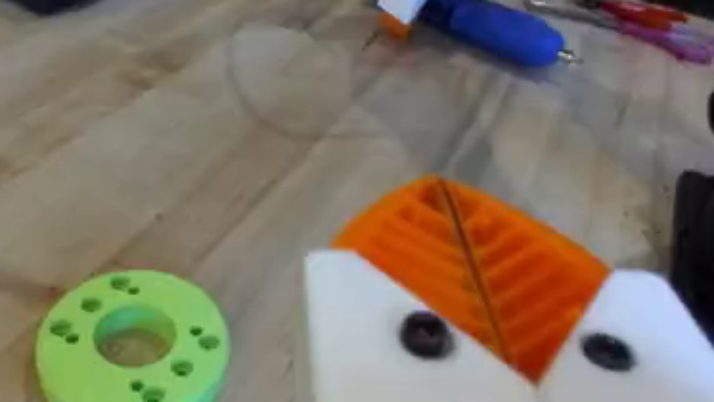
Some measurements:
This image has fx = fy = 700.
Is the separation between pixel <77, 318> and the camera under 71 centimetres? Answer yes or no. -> Yes
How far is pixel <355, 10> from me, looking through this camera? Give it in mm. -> Maybe 712 millimetres.
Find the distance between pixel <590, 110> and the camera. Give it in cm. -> The depth is 63.2 centimetres.
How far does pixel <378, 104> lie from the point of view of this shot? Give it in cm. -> About 57.2 centimetres from the camera.
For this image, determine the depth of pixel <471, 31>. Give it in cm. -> Depth: 67.2 centimetres.
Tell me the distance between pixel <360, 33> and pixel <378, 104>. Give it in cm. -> About 13.1 centimetres.
